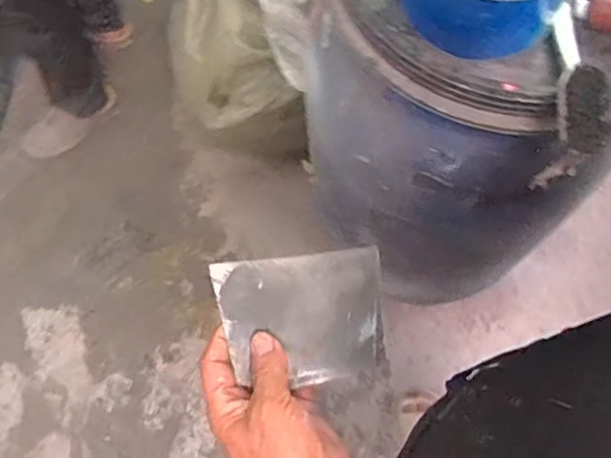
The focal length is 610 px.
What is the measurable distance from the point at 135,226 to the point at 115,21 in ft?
1.79

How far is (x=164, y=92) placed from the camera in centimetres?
173.1

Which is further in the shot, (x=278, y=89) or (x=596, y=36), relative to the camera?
(x=278, y=89)

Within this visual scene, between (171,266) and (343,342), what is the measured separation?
3.702 feet

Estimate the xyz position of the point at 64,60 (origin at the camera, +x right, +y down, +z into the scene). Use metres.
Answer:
(-0.610, -0.429, 1.588)

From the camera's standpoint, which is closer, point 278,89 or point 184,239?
point 278,89

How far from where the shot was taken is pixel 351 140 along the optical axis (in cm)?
74.6

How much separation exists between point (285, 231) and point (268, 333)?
1163 mm

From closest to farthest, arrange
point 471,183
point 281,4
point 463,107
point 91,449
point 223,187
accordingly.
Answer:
point 463,107
point 471,183
point 281,4
point 91,449
point 223,187

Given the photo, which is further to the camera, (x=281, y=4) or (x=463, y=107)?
(x=281, y=4)

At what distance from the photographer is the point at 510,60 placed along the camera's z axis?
597 mm

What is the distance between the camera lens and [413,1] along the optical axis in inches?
23.98

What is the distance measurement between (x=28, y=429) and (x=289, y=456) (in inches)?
49.86

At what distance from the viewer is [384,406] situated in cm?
143.3

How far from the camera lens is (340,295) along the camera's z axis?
0.46m

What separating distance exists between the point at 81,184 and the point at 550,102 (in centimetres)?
134.3

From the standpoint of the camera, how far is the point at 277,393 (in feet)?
1.33

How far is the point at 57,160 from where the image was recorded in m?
1.64

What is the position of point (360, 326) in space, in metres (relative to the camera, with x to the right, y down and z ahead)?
(0.042, 0.074, 0.458)

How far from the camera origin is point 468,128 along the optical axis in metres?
0.62

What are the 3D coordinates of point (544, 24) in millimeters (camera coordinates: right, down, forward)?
(241, -206, 593)

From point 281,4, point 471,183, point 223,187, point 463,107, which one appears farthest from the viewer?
point 223,187

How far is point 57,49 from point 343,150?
1.10 meters
